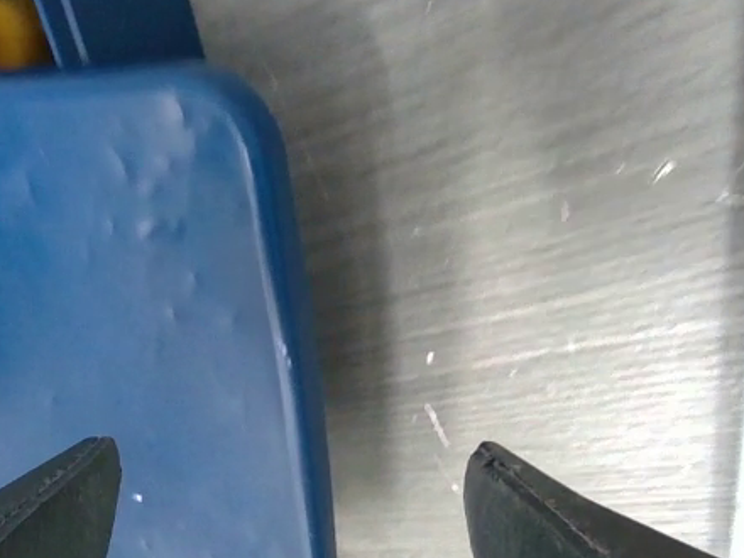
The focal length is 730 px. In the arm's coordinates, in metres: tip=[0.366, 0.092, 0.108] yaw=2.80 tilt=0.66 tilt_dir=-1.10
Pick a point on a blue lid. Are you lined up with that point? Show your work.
Blue lid: at (38, 220)
Going straight down, the gripper lands at: (445, 306)
Gap right in the image ≈ -0.095 m
Gap up in the image ≈ 0.031 m
Image right, in the arm's axes = (cos(yaw), sin(yaw)) = (cos(2.80), sin(2.80)) = (-0.942, 0.335)
Image up, in the arm's axes = (-sin(yaw), cos(yaw)) = (-0.335, -0.942)
Move = gap right × image right + gap up × image up = -0.095 × (-0.942, 0.335) + 0.031 × (-0.335, -0.942) = (0.079, -0.061) m
Target = tip + move = (0.366, 0.092) + (0.079, -0.061) = (0.445, 0.031) m
Length of the move = √(0.079² + (-0.061)²) = 0.100 m
Lined up (within 0.02 m)? 0.100 ≥ 0.02, so no
